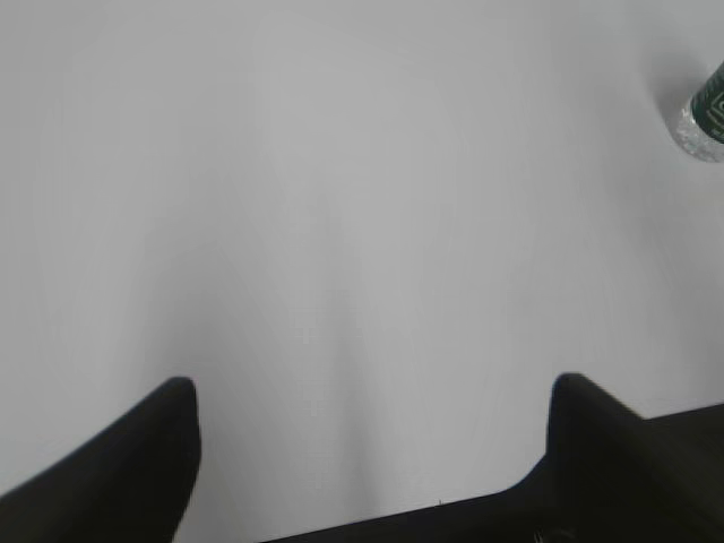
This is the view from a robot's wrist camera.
1. Would moving the gripper 10 inches in its pointing direction leave it still before the bottle at (699, 119)?
yes
2. How much do I need to move up or down, in my own frame, to center the gripper on the bottle at (699, 119)? Use a full sentence.
Looking through the wrist camera, the vertical separation between the gripper's forward line and the bottle at (699, 119) is 0.6 inches up.
3. Lateral offset direction of the bottle at (699, 119) relative to the TCP: left or right? Use a full sentence.
To line up with the bottle at (699, 119), the gripper must shift right.
